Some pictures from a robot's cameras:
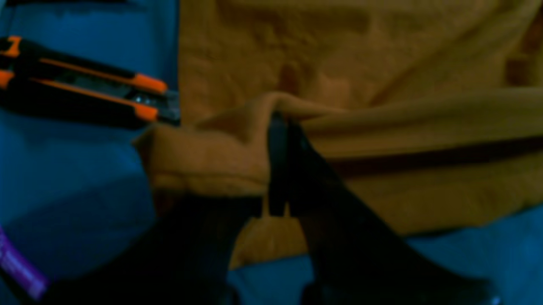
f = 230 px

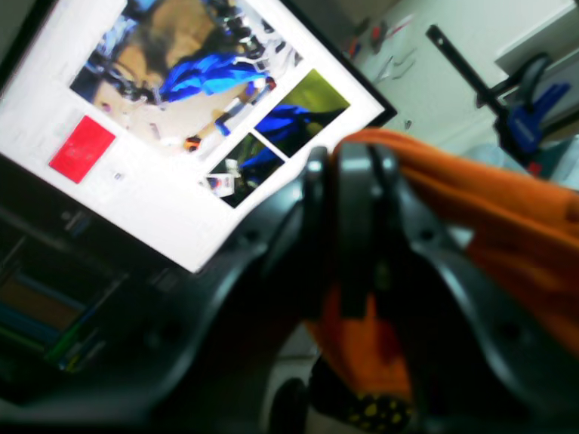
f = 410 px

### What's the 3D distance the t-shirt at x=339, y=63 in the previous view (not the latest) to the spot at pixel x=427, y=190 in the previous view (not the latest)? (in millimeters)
distance from the t-shirt at x=339, y=63 in the previous view (not the latest) to the spot at pixel x=427, y=190 in the previous view (not the latest) is roughly 111 mm

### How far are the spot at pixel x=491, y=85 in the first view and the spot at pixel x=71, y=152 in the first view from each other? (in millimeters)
The Euclidean distance from the spot at pixel x=491, y=85 in the first view to the spot at pixel x=71, y=152 in the first view measures 321 mm.

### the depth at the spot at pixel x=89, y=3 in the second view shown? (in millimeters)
The estimated depth of the spot at pixel x=89, y=3 in the second view shown from the camera is 422 mm.

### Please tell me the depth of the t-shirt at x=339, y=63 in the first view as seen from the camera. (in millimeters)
Looking through the camera, the t-shirt at x=339, y=63 in the first view is about 172 mm away.

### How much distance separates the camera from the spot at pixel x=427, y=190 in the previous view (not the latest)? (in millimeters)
Seen from the camera, the spot at pixel x=427, y=190 in the previous view (not the latest) lies at a depth of 161 mm.

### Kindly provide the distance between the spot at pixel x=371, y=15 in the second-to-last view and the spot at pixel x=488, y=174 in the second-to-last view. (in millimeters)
The real-world distance between the spot at pixel x=371, y=15 in the second-to-last view and the spot at pixel x=488, y=174 in the second-to-last view is approximately 146 mm.

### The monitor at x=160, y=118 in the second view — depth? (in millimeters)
As far as I can tell, the monitor at x=160, y=118 in the second view is 486 mm from the camera.

